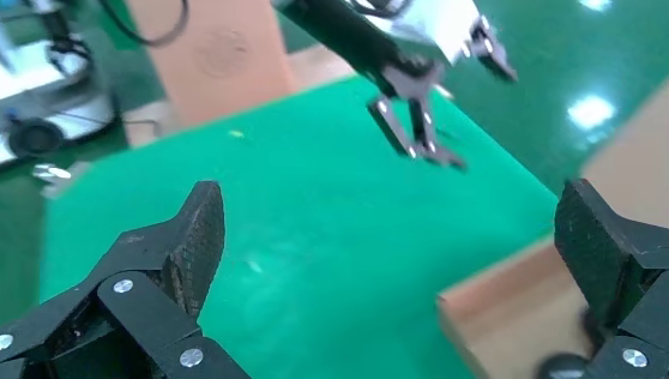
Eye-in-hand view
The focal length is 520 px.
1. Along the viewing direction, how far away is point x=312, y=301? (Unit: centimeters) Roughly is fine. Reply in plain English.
Somewhere near 51 cm.
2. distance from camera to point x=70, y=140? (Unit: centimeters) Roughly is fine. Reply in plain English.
Roughly 157 cm.
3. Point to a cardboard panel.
x=208, y=10
